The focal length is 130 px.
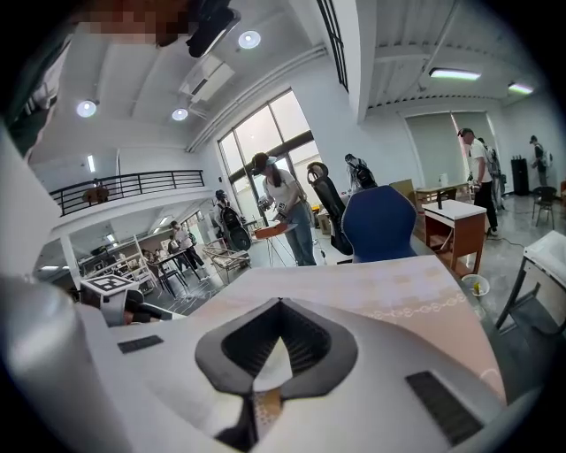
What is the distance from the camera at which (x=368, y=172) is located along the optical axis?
191.2 cm

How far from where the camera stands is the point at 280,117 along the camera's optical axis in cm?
328.4

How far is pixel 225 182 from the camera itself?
4509mm

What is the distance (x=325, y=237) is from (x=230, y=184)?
3947mm

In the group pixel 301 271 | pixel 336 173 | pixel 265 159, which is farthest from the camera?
pixel 336 173

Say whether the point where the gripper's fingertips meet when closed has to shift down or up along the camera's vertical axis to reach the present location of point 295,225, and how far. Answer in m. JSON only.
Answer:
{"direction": "up", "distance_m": 0.114}

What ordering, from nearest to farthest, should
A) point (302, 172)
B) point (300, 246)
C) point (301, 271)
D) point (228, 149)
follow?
point (301, 271), point (300, 246), point (302, 172), point (228, 149)

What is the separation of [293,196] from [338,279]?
115.2 centimetres

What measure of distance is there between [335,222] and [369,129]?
297.3 centimetres

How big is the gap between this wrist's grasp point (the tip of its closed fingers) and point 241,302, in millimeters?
295

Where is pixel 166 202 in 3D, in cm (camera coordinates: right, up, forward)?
(-377.6, 95.3, 347.6)

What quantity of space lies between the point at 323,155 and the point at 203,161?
4.585 metres

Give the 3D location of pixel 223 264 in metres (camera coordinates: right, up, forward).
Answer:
(-0.599, -0.327, 1.253)

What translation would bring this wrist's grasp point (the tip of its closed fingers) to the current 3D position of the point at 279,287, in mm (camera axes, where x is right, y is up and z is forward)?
(-5, -106, 252)

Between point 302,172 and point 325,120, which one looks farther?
point 302,172

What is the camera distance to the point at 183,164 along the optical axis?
416.6 cm

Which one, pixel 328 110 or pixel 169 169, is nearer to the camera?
pixel 328 110

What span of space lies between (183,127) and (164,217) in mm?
3838

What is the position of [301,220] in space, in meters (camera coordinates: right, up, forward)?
(0.195, 0.116, 1.437)

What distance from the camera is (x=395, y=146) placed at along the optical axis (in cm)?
215.0

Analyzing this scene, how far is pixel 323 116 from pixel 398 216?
3.467m

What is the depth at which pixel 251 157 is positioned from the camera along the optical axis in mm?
4072

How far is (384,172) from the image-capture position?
8.103ft

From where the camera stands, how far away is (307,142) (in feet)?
10.527

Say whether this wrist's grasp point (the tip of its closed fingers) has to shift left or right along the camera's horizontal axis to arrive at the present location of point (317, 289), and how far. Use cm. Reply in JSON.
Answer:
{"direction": "right", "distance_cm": 9.1}

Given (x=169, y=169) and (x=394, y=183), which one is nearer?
(x=394, y=183)

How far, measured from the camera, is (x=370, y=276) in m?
0.272
